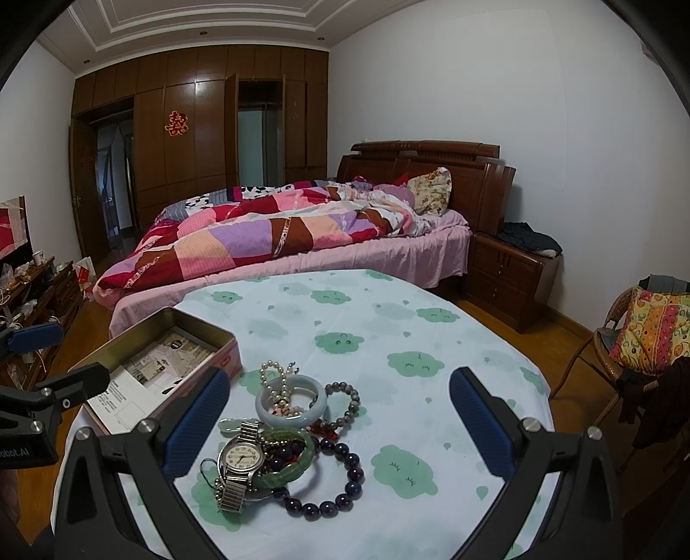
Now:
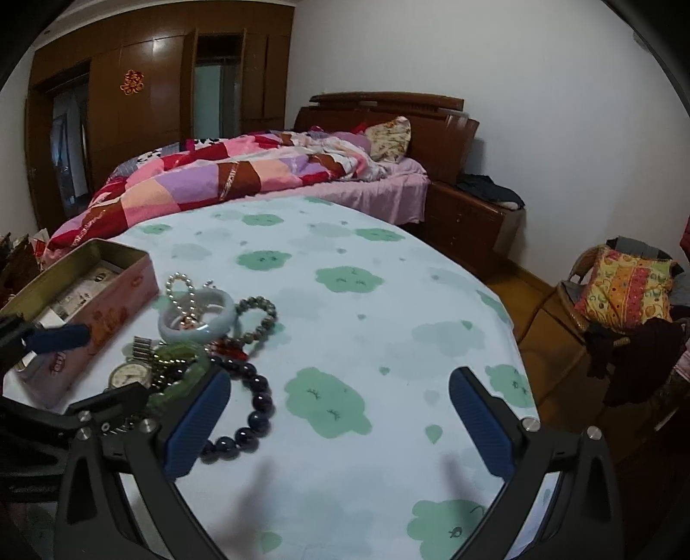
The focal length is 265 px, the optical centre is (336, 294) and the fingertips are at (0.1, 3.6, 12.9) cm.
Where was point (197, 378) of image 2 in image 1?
[307, 459]
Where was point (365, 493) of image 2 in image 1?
[433, 537]
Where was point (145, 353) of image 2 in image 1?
[254, 436]
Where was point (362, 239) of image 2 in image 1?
[423, 321]
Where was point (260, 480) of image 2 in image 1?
[356, 532]
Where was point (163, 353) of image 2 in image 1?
[267, 435]
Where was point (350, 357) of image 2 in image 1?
[421, 436]
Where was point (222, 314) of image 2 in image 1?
[317, 403]
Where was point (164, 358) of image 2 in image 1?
[269, 439]
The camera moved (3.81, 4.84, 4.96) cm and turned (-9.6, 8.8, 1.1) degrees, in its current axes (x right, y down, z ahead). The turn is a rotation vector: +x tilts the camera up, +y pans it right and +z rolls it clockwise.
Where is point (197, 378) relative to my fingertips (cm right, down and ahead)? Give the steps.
In image 1: (307, 459)
Lens distortion: too large to triangulate
Estimated depth ≈ 14.3 cm
Right of the camera ≈ -8.7 cm
Down from the camera ≈ 5.3 cm
Offset = (right, down, depth) − fingertips = (-8.7, 5.3, 14.3) − (0.1, 3.6, 12.9) = (-8.8, 1.7, 1.4) cm
If I closed now, would that point be between the fingertips? no
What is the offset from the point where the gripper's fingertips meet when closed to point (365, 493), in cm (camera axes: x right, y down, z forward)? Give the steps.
In image 1: (433, 537)
Lens distortion: too large to triangulate
Estimated depth ≈ 11.7 cm
Right of the camera ≈ 1.6 cm
Down from the camera ≈ 11.2 cm
Offset = (right, down, depth) − fingertips = (1.6, 11.2, 11.7) − (0.1, 3.6, 12.9) = (1.5, 7.6, -1.2) cm
If I closed now, would that point be between the fingertips? no
